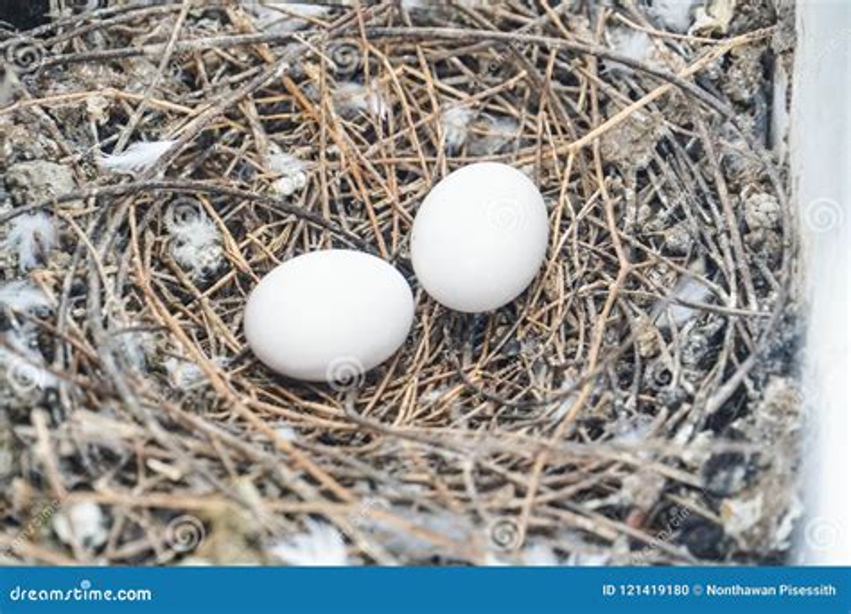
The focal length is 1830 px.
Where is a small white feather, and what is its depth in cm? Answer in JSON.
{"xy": [313, 548], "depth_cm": 39.0}
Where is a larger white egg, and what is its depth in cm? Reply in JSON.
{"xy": [329, 315], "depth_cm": 41.9}
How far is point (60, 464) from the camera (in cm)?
39.3
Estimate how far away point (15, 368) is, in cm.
40.5
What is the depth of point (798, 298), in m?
0.422
